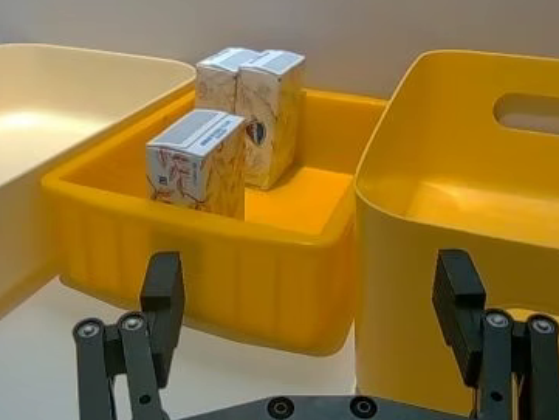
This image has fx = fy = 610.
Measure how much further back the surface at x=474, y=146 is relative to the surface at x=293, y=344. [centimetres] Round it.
The gap is 15 cm.

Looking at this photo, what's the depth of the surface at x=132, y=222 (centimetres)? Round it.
The camera is 33 cm from the surface at x=132, y=222.

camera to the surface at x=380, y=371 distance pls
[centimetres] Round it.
About 27 cm.

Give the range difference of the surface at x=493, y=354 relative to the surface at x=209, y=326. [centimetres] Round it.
Roughly -21 cm.

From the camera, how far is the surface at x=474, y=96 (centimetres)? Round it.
The depth is 48 cm.

